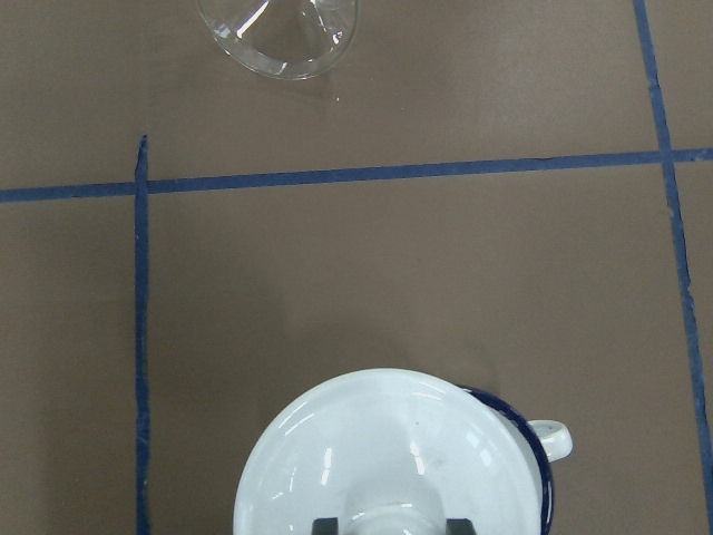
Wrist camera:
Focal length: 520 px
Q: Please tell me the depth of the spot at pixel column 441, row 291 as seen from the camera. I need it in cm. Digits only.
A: 37.5
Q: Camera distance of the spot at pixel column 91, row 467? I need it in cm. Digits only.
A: 35.3
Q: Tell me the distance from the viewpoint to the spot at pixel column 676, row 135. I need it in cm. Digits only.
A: 39.5
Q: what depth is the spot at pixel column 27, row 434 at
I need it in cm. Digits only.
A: 35.5
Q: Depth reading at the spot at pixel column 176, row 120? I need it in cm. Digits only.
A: 38.4
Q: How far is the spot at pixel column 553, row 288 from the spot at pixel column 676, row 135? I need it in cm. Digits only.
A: 15.5
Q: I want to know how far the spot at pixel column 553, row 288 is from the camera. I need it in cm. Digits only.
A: 37.8
